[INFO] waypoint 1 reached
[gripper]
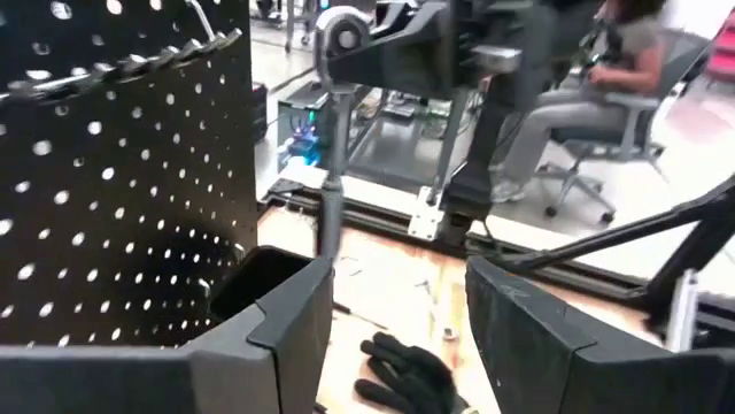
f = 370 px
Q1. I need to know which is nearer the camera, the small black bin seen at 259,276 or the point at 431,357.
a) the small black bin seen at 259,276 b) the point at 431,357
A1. a)

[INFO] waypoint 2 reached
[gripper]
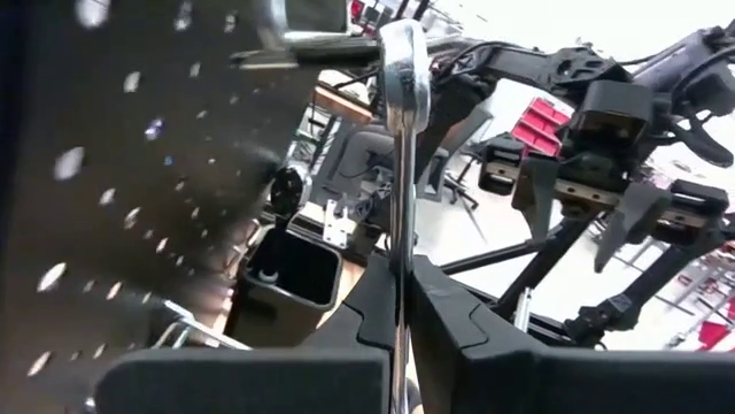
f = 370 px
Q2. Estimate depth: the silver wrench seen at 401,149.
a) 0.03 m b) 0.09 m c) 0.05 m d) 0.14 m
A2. b)

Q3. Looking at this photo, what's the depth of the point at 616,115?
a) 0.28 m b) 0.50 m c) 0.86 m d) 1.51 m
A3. a)

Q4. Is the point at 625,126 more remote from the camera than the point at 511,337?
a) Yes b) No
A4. a)

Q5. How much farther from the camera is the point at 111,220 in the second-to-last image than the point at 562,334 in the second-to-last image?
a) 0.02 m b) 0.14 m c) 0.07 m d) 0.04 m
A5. b)

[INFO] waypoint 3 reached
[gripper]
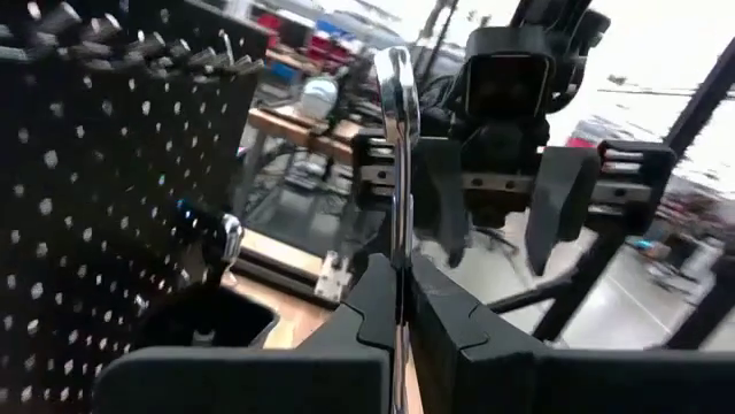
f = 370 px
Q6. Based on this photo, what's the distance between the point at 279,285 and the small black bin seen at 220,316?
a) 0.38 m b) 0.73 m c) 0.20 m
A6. a)

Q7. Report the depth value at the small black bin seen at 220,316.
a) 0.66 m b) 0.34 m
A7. b)

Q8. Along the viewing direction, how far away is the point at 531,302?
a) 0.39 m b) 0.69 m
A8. b)

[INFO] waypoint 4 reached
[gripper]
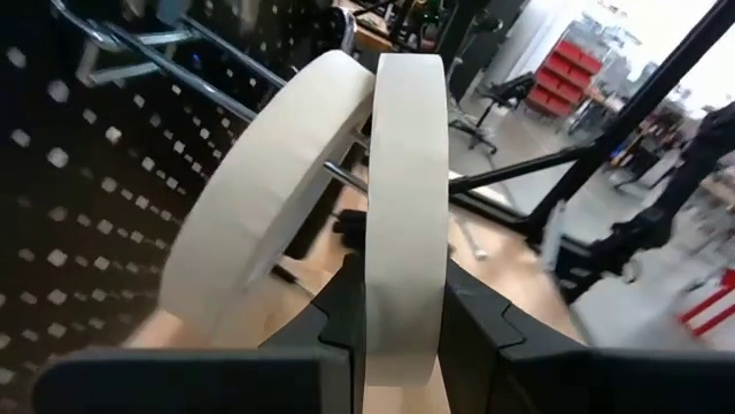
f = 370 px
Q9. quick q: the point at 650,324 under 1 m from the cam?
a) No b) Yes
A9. a)

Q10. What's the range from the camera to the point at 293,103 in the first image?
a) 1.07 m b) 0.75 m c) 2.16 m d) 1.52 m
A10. c)

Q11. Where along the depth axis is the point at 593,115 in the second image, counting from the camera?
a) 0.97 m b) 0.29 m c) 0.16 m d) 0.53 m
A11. b)

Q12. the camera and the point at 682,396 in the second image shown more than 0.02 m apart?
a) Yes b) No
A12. a)

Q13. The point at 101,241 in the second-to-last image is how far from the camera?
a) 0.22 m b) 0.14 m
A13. a)

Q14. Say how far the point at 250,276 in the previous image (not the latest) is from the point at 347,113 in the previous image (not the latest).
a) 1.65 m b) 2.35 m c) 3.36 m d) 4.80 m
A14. a)

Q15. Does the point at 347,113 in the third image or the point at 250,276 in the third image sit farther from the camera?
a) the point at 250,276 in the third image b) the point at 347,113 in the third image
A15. b)

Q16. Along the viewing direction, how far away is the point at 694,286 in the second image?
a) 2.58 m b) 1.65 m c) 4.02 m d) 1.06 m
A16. c)

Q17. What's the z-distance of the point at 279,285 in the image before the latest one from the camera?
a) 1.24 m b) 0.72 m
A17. b)

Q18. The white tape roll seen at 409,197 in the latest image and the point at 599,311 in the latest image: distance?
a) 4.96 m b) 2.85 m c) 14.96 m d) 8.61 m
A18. b)

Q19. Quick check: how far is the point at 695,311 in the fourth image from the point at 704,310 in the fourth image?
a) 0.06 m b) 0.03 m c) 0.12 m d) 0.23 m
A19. a)

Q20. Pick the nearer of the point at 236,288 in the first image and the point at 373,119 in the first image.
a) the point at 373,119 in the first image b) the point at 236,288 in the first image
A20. b)

